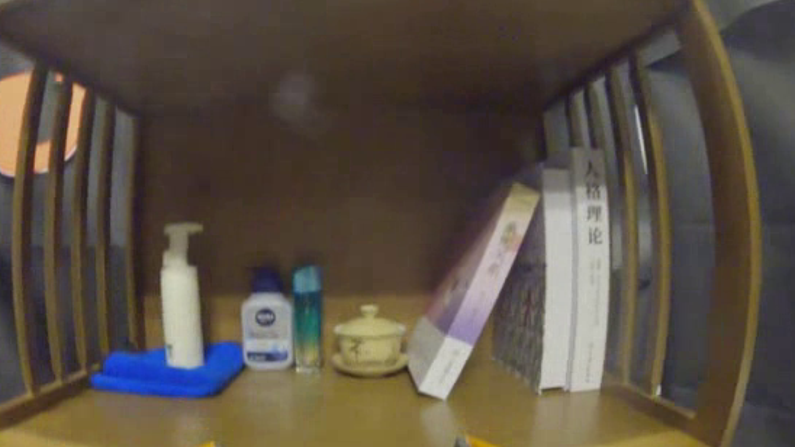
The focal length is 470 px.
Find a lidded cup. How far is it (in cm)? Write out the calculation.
Pixel: (369, 340)
Endpoints: (332, 341), (406, 341)
Size in the image = 406 - 332 = 74 px
Real size ~ 8.9 cm
Depth = focal length * real size / size in the image = 470 * 8.9 / 74 = 56.5 cm
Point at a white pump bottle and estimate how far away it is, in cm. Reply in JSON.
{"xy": [182, 296], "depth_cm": 55.1}
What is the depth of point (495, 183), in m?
0.604
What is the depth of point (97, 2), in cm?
27.3
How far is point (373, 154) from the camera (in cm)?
61.0
